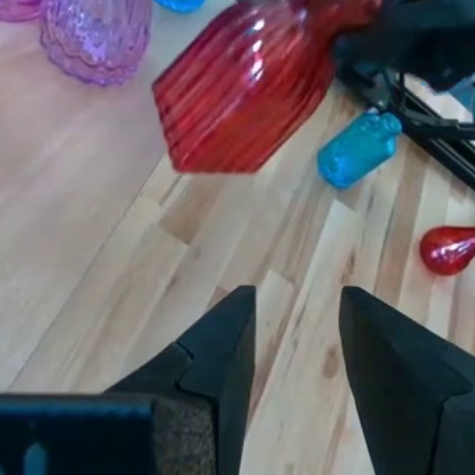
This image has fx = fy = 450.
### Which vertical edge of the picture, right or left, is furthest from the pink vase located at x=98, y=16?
right

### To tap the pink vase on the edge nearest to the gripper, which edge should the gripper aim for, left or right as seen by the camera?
right

